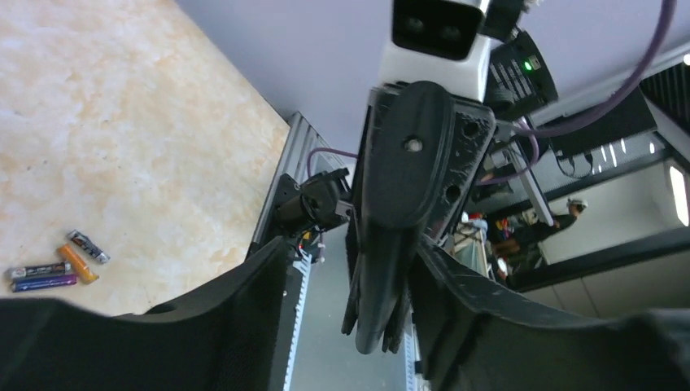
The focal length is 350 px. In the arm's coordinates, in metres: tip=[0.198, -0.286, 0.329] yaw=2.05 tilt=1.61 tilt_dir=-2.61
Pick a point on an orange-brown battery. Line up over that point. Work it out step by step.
Orange-brown battery: at (80, 268)
Where the gripper would land: (52, 381)
Gap right in the picture ~ -0.029 m (as if seen from straight overhead; perspective puts the point's pixel right of the landing spot)
Gap up in the picture ~ 0.090 m
Picture right, in the arm's axes = (cos(yaw), sin(yaw)) = (cos(2.05), sin(2.05)) = (-0.461, 0.887)
Picture up, in the arm's axes = (-sin(yaw), cos(yaw)) = (-0.887, -0.461)
Move = gap right * picture right + gap up * picture up = -0.029 * (-0.461, 0.887) + 0.090 * (-0.887, -0.461) = (-0.066, -0.067) m
Goal = tip + move = (0.198, -0.286) + (-0.066, -0.067) = (0.132, -0.353) m
Length of the move = sqrt((-0.066)**2 + (-0.067)**2) = 0.094 m
Lined up before moving (within 0.02 m)? 0.094 >= 0.02, so no
